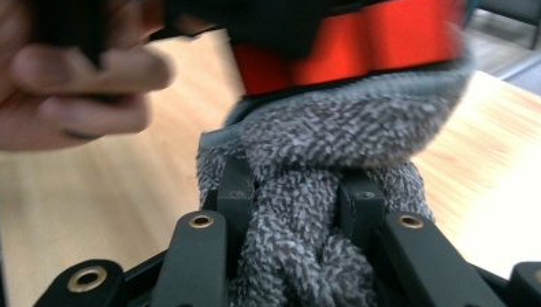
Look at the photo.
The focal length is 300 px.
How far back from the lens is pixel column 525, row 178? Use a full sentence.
The depth of pixel column 525, row 178 is 28.3 centimetres.
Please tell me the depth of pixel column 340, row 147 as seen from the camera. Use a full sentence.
As far as I can tell, pixel column 340, row 147 is 7.9 centimetres from the camera.
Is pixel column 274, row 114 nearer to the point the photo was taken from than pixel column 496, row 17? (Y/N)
Y
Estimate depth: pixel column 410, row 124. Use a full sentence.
Pixel column 410, row 124 lies at roughly 7.7 centimetres from the camera.
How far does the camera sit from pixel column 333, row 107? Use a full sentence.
The range from the camera to pixel column 333, row 107 is 7.8 centimetres.
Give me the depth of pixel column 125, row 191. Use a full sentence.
Pixel column 125, row 191 has a depth from the camera of 22.4 centimetres.
